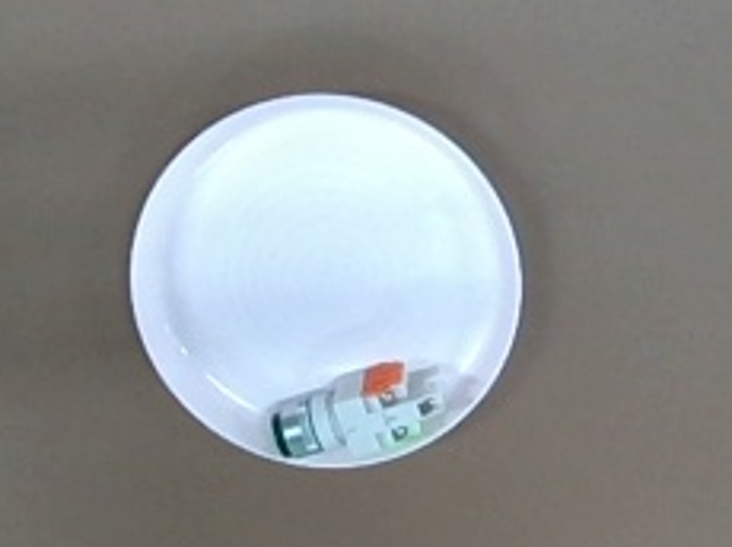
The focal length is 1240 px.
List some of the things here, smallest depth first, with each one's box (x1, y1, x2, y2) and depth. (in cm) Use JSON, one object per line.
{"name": "small white bottle", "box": [271, 359, 452, 461], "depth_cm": 58.0}
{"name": "white plate", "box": [130, 95, 522, 467], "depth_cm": 58.8}

